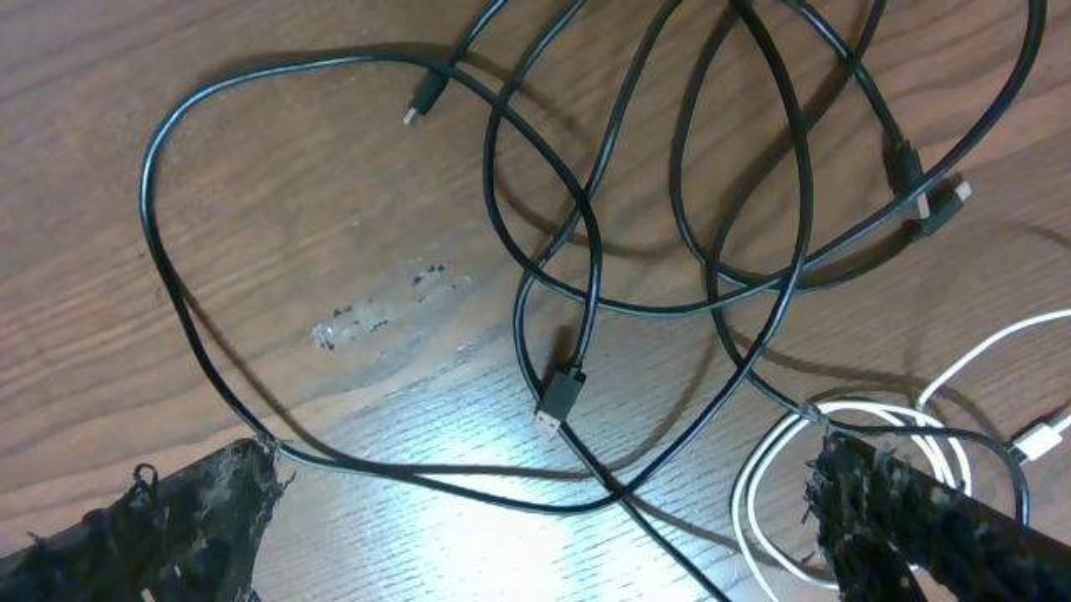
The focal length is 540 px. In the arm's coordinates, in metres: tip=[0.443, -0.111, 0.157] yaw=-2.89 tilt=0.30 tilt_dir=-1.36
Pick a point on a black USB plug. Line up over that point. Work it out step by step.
Black USB plug: pixel (556, 403)
Going straight down, the gripper lands at: (528, 327)
Gap right in the image ≈ 0.013 m
Gap up in the image ≈ -0.034 m
Image right, in the arm's axes = (cos(yaw), sin(yaw)) = (cos(-2.89), sin(-2.89)) = (-0.969, -0.249)
Image up, in the arm's axes = (-sin(yaw), cos(yaw)) = (0.249, -0.969)
Move = gap right × image right + gap up × image up = 0.013 × (-0.969, -0.249) + (-0.034) × (0.249, -0.969) = (-0.021, 0.030) m
Goal = tip + move = (0.443, -0.111) + (-0.021, 0.030) = (0.422, -0.081) m
Length of the move = √((-0.021)² + 0.030²) = 0.037 m
Already lined up (within 0.02 m)? 0.037 ≥ 0.02, so no
